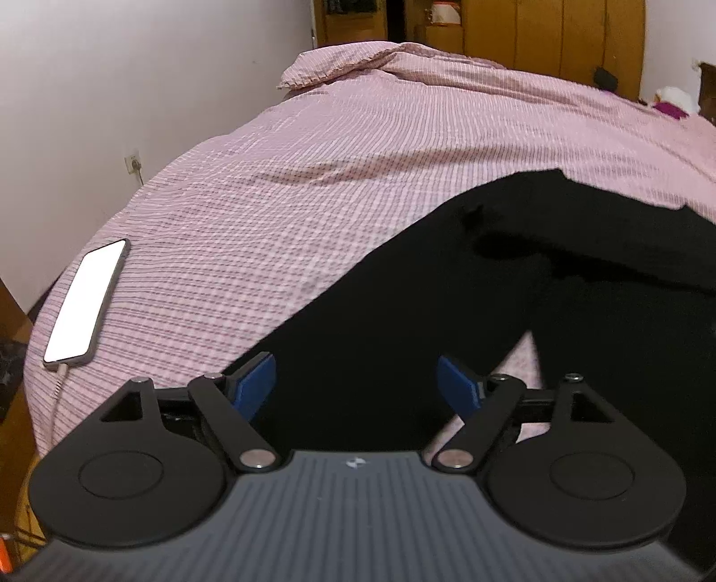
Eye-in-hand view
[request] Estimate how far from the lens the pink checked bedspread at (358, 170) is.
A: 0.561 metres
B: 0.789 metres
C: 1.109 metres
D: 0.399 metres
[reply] D: 0.399 metres
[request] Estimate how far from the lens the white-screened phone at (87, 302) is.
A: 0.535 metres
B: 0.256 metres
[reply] B: 0.256 metres
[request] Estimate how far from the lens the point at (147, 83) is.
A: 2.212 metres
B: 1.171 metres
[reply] B: 1.171 metres
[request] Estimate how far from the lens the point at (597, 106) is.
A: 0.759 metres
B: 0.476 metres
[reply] A: 0.759 metres
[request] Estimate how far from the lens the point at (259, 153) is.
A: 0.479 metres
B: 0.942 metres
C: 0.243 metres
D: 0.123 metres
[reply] A: 0.479 metres
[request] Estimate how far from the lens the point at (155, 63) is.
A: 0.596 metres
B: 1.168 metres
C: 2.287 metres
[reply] B: 1.168 metres
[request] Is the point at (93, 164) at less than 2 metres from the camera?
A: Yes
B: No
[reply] A: Yes
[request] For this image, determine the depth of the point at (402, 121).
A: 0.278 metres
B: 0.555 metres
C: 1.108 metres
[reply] B: 0.555 metres
